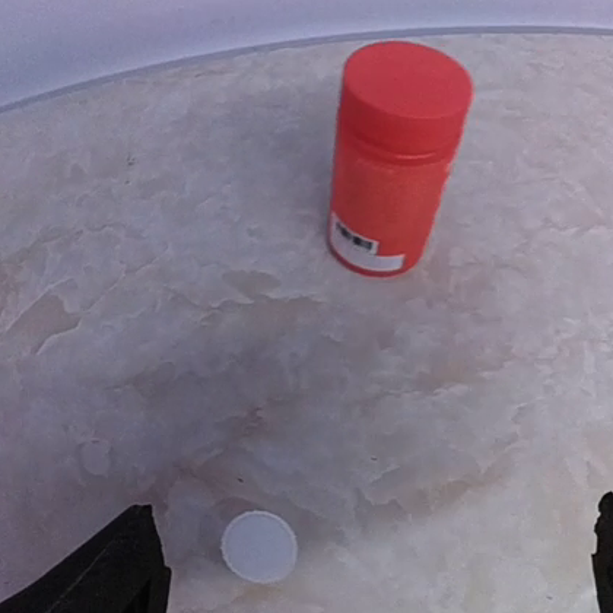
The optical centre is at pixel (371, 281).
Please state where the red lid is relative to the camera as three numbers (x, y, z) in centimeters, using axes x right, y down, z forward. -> 1.2, -7.0, 18.2
